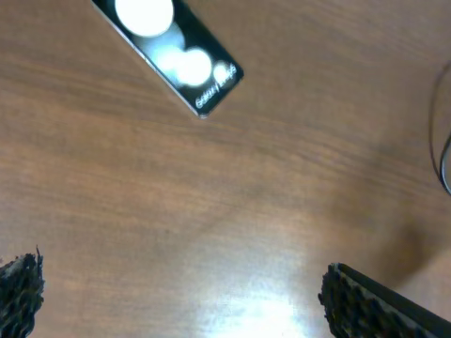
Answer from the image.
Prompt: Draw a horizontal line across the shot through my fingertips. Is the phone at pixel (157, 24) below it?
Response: no

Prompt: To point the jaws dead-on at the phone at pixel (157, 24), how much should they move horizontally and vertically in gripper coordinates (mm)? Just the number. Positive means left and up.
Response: [31, 69]

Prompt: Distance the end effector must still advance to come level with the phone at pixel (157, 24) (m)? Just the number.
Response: 0.259

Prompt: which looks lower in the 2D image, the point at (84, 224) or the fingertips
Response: the fingertips

